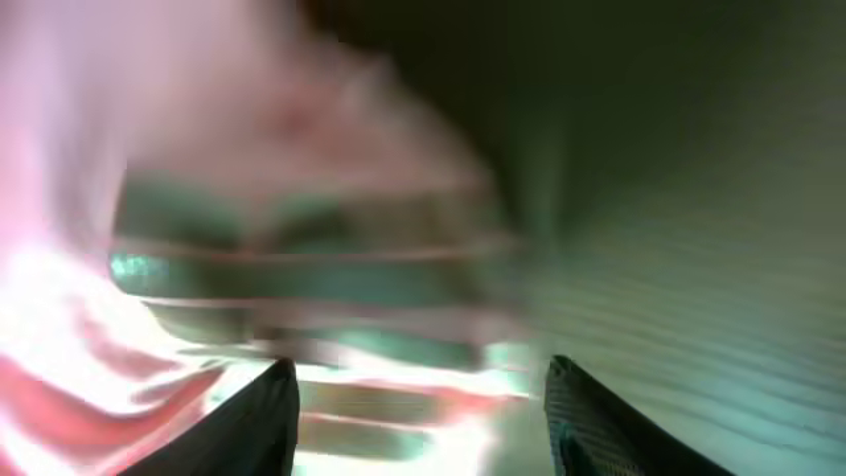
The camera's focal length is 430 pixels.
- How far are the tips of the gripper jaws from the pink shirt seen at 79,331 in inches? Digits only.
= 4.2
